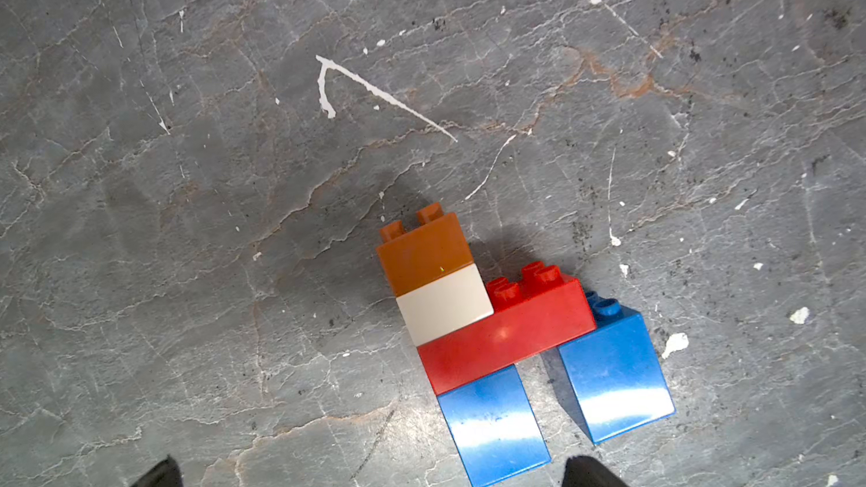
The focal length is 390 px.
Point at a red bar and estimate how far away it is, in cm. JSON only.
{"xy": [542, 310], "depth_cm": 14.0}
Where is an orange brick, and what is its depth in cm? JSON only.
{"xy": [426, 252], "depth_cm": 14.1}
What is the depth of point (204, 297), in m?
0.18
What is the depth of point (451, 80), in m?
0.16
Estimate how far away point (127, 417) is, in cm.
18.9
